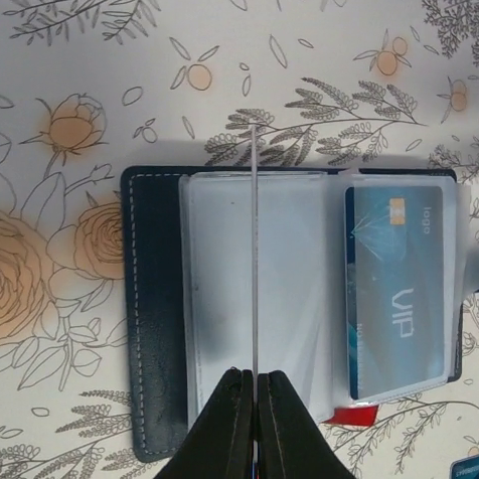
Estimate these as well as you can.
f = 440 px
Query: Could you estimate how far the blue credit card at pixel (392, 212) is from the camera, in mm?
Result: About 179 millimeters.
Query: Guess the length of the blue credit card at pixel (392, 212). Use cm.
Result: It's 9 centimeters long.
